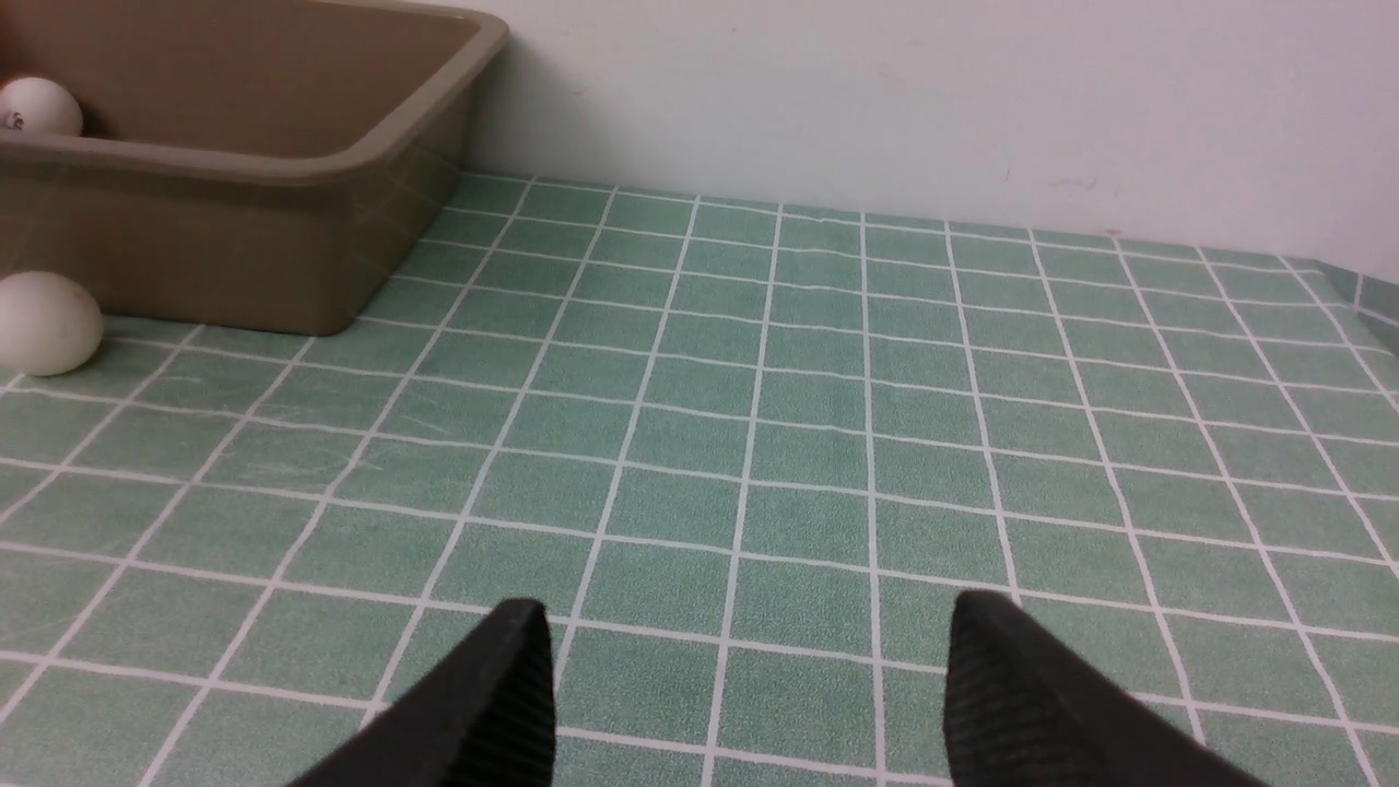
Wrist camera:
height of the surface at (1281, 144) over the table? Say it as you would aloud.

six centimetres

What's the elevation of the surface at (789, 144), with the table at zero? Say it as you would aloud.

three centimetres

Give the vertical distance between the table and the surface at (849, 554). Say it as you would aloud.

zero centimetres

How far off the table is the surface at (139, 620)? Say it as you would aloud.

zero centimetres

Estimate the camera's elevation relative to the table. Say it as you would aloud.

twenty-four centimetres

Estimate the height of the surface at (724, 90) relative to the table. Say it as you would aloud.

six centimetres

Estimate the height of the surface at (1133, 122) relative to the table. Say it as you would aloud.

seven centimetres

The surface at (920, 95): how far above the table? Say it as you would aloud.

seven centimetres

